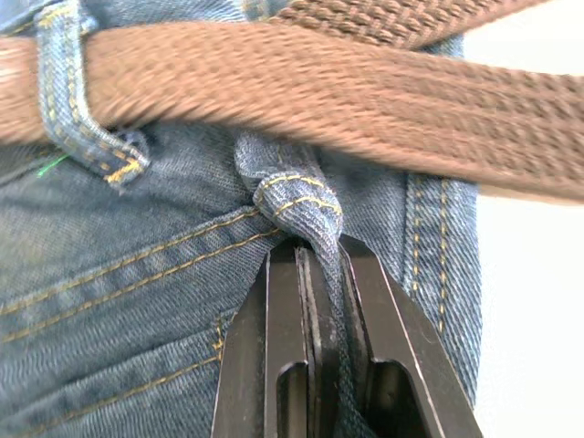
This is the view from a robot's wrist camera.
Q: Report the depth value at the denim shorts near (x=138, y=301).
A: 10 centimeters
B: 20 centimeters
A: A
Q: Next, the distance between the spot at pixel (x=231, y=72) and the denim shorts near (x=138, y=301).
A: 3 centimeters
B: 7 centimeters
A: B
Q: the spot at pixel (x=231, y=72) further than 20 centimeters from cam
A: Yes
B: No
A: B
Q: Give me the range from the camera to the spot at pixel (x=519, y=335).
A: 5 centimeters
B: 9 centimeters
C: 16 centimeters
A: B
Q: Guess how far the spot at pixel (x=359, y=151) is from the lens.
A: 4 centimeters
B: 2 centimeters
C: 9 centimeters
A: C
